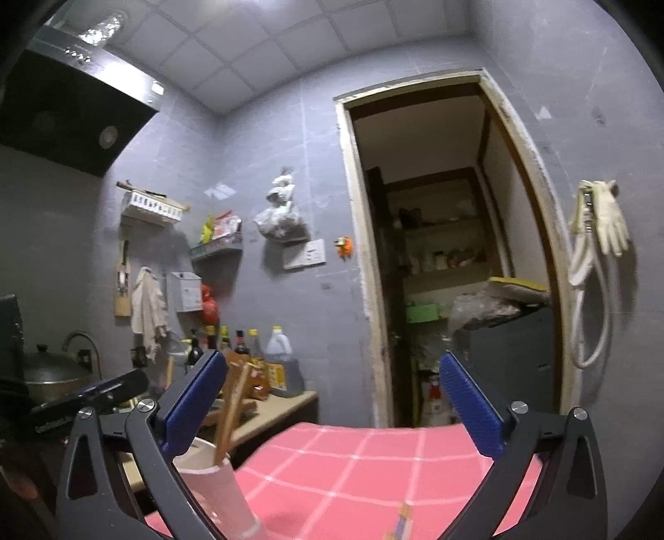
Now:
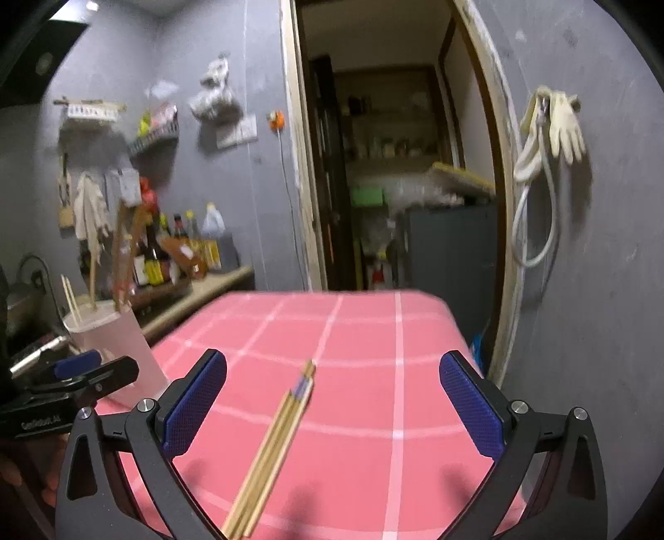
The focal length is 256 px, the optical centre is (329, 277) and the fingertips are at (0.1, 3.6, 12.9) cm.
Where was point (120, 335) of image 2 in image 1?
[217, 485]
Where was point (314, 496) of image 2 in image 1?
out of view
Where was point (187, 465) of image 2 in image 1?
out of view
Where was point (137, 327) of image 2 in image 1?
[233, 477]
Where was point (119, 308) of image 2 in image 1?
[219, 461]
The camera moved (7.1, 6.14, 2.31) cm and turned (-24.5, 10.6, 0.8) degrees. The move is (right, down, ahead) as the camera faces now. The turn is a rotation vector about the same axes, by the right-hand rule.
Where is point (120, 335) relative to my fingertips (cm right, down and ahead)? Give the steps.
Same point in image 1: (217, 485)
Lens distortion: too large to triangulate
Depth by eye ~ 19.3 cm
Right of the camera ~ -21.6 cm
Down from the camera ~ 6.0 cm
Offset = (right, down, depth) - fingertips = (-21.6, 6.0, 19.3) - (0.1, 3.6, 12.9) = (-21.7, 2.4, 6.4) cm
Between the fingers? no
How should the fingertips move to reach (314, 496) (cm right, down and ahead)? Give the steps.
Same point in image 1: out of view, so can't triangulate
Depth by eye ~ 13.8 cm
Right of the camera ~ -1.1 cm
Down from the camera ~ 16.3 cm
Offset = (right, down, depth) - fingertips = (-1.1, 16.3, 13.8) - (0.1, 3.6, 12.9) = (-1.2, 12.7, 0.9) cm
Between the fingers? no
